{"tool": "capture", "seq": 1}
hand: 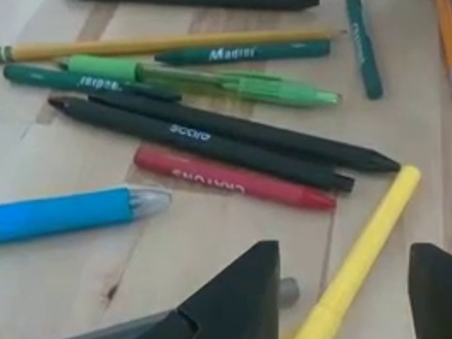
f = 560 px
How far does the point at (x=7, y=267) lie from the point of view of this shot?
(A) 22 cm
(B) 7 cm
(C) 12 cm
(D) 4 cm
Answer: (A) 22 cm
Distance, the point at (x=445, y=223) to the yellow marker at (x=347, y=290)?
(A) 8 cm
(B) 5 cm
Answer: (B) 5 cm
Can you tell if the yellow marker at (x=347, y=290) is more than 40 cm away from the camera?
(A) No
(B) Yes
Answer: (A) No
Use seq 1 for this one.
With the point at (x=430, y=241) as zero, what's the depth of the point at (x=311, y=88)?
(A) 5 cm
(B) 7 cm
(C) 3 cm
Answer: (A) 5 cm
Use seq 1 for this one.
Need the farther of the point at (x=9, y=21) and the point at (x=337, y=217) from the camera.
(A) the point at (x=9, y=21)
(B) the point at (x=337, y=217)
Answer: (A) the point at (x=9, y=21)
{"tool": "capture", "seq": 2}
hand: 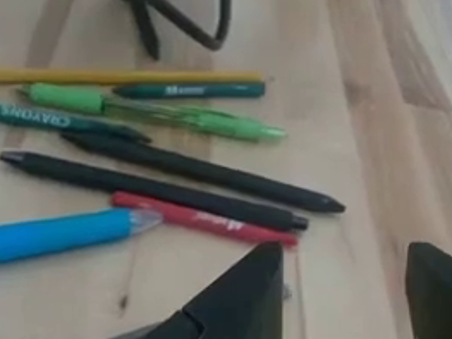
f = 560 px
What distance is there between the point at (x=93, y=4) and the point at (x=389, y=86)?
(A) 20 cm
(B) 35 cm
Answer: (A) 20 cm
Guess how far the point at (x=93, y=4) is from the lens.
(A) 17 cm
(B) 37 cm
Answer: (B) 37 cm
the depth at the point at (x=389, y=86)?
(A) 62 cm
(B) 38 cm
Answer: (B) 38 cm
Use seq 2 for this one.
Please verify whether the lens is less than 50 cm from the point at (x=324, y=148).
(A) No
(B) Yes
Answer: (B) Yes
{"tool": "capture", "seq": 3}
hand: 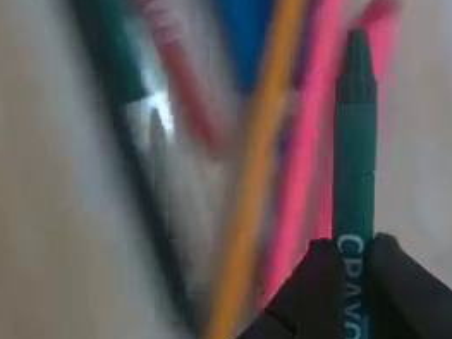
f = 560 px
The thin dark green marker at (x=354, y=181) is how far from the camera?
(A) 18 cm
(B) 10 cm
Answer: (B) 10 cm
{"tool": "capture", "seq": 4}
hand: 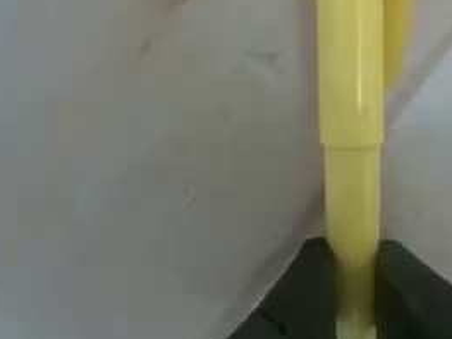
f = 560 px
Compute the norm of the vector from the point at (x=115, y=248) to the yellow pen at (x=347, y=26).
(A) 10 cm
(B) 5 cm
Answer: (B) 5 cm
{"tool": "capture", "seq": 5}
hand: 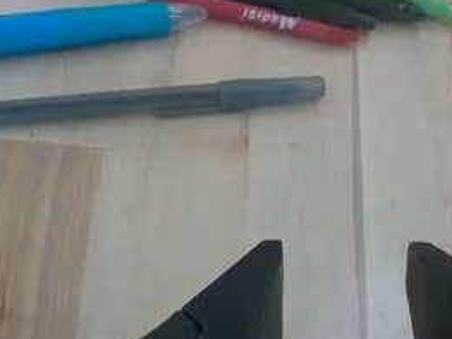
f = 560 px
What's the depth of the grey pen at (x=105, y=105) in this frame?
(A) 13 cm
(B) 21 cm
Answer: (B) 21 cm
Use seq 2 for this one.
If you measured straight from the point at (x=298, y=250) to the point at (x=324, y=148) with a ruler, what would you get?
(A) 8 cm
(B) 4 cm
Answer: (A) 8 cm
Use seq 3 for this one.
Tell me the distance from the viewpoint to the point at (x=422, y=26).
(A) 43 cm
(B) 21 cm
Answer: (B) 21 cm
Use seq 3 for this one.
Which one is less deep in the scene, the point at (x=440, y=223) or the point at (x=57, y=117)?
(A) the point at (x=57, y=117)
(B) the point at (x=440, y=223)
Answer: (A) the point at (x=57, y=117)
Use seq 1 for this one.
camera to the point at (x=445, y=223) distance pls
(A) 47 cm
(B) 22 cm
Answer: (B) 22 cm
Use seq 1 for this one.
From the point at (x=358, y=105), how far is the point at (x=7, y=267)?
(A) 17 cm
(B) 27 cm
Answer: (A) 17 cm
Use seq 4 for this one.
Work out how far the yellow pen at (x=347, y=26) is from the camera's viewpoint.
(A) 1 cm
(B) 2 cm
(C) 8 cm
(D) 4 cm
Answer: (C) 8 cm
